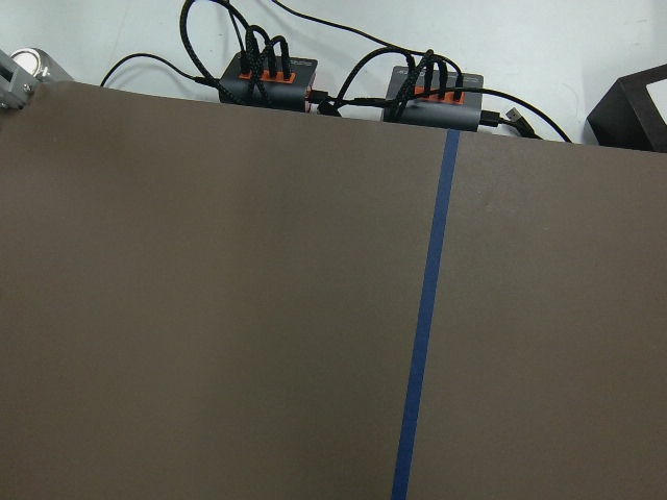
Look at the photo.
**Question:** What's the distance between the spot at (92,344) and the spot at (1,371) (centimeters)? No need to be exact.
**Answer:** about 8cm

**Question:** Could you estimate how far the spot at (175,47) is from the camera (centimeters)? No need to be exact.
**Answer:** about 56cm

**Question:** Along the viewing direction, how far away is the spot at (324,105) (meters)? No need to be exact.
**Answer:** about 0.46m

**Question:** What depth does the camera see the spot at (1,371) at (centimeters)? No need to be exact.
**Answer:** about 38cm

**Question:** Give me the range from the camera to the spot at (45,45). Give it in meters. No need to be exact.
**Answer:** about 0.58m

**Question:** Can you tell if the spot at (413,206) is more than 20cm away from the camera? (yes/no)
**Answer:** yes

